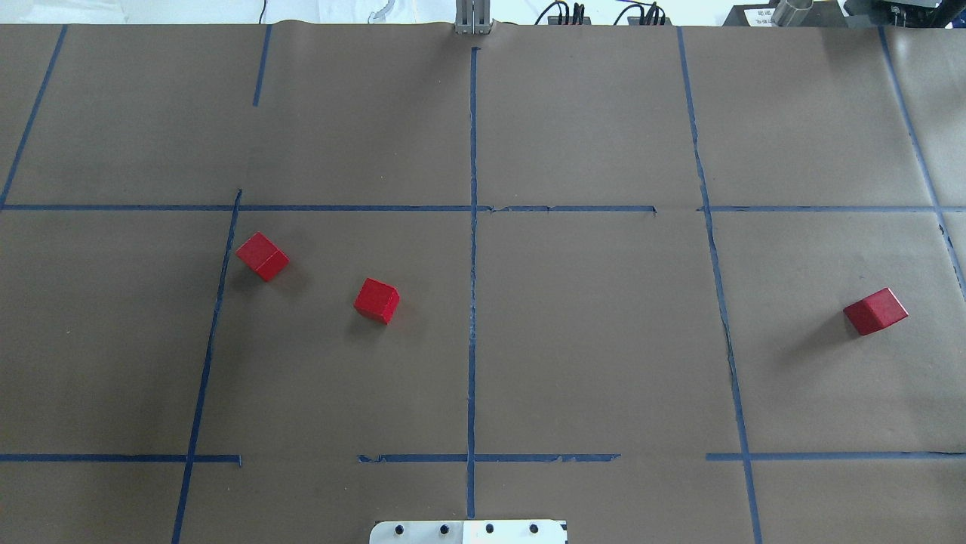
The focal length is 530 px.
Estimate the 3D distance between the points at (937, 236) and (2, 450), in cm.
149.3
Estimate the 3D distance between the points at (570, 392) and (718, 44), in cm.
74.2
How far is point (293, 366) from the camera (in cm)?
79.9
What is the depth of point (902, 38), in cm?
103.1
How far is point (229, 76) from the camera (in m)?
0.991
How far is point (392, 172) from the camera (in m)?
0.928
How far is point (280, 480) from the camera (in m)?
0.741
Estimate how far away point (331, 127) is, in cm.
95.7
